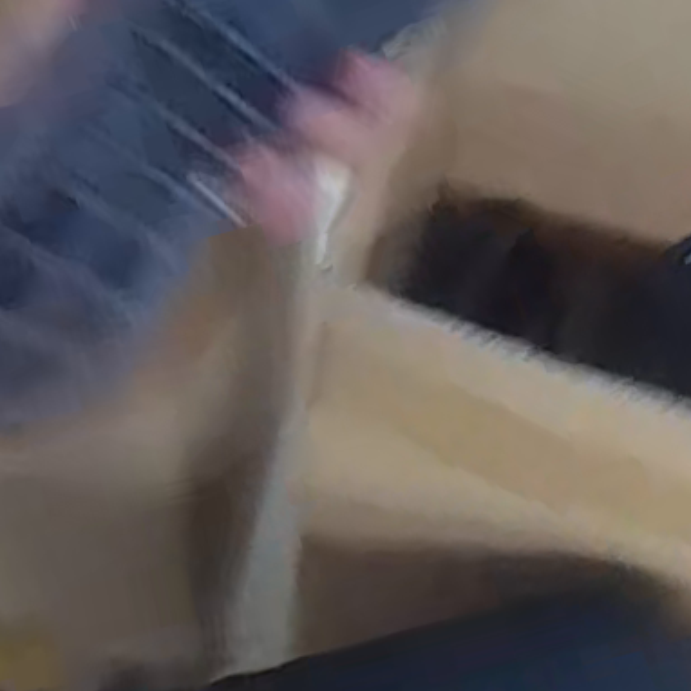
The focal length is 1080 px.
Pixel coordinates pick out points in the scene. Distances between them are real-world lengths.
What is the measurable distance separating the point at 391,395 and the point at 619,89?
38.8cm

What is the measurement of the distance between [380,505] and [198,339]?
13.9 centimetres

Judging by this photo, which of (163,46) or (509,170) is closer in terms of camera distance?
(163,46)

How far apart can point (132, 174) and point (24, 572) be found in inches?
20.46

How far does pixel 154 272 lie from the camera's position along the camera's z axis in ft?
1.02

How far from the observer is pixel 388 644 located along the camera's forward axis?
0.49 meters

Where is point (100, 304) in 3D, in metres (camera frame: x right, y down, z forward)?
(-0.070, -0.012, 0.308)

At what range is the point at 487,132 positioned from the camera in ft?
2.61

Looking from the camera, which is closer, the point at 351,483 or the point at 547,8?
the point at 351,483

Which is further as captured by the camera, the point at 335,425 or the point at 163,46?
the point at 335,425

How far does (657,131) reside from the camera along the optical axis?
0.79 meters

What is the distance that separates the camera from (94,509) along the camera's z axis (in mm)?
699

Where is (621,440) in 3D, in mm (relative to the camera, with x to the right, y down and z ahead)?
(108, 37, 431)

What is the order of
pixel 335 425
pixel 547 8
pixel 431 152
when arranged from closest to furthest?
1. pixel 335 425
2. pixel 547 8
3. pixel 431 152

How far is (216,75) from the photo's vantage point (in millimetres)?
298

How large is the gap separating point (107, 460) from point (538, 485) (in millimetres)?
296

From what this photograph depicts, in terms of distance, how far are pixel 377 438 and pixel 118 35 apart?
10.98 inches

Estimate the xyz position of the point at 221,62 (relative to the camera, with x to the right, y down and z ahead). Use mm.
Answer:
(-35, -79, 299)

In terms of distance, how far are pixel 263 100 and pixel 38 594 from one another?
556 millimetres

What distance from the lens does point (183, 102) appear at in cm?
29.7

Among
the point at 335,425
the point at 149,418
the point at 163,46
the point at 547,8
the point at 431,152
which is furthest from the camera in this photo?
the point at 431,152

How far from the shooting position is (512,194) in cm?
83.5
